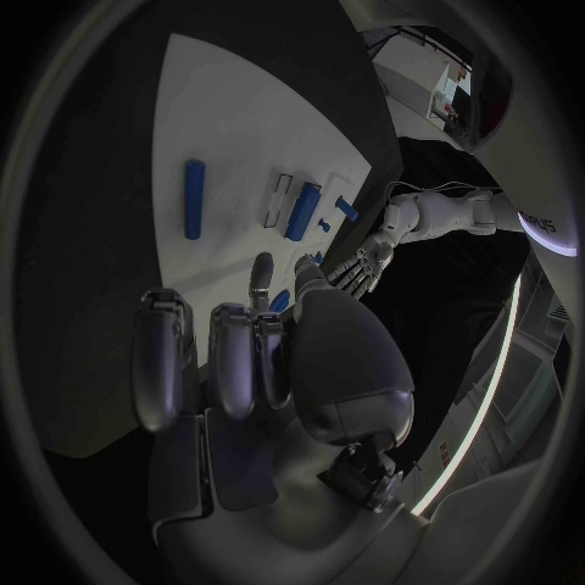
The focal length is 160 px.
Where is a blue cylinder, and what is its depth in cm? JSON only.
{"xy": [194, 170], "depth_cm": 9.0}
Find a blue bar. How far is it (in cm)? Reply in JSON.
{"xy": [307, 201], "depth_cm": 18.3}
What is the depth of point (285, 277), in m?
0.34
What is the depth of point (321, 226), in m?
0.30
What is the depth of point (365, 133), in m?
0.21
